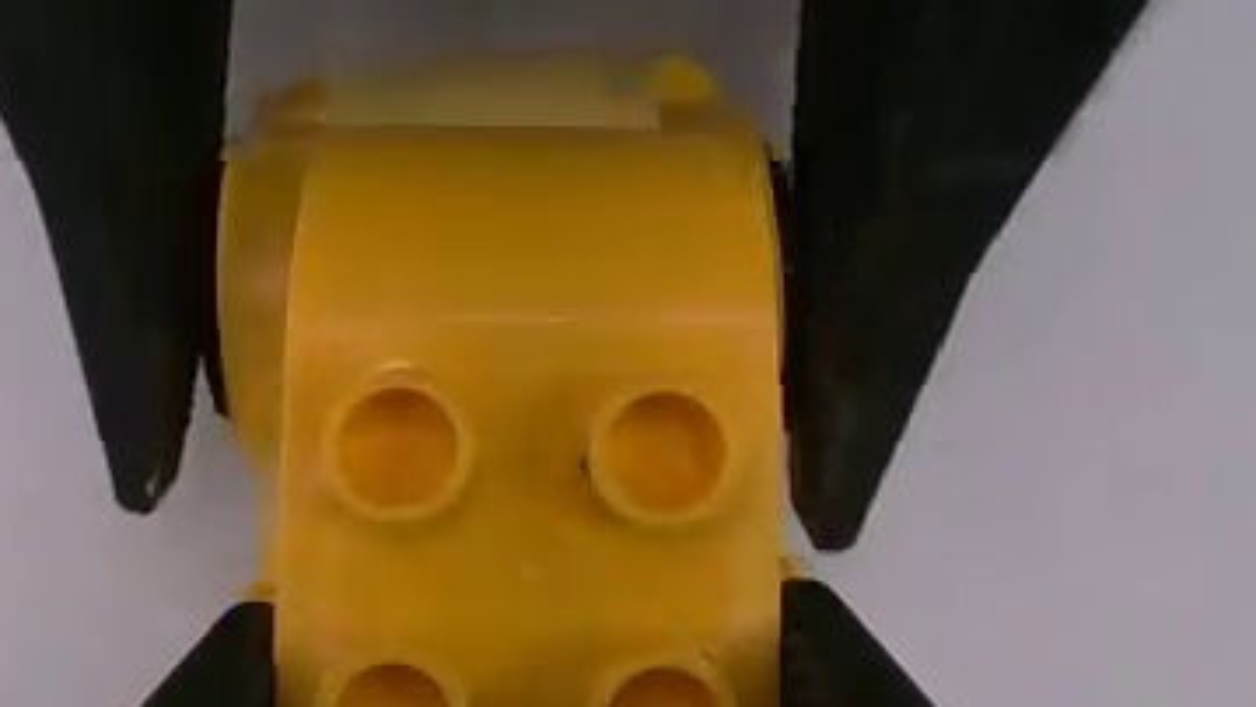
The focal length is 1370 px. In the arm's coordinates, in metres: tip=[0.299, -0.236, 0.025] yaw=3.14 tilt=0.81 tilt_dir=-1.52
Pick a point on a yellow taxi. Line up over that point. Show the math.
Yellow taxi: at (530, 547)
Where the gripper would land: (530, 670)
Error right in the picture: about 0.001 m
Error up in the picture: about 0.007 m
Picture right, in the arm's axes = (cos(yaw), sin(yaw)) = (cos(3.14), sin(3.14)) = (-1.000, 0.002)
Picture up, in the arm's axes = (-sin(yaw), cos(yaw)) = (-0.002, -1.000)
Move = error right * picture right + error up * picture up = 0.001 * (-1.000, 0.002) + 0.007 * (-0.002, -1.000) = (-0.001, -0.007) m
Target = tip + move = (0.299, -0.236) + (-0.001, -0.007) = (0.298, -0.243) m
Distance to move = sqrt((-0.001)^2 + (-0.007)^2) = 0.007 m
Lined up before the move (within 0.02 m)? 0.007 < 0.02, so yes
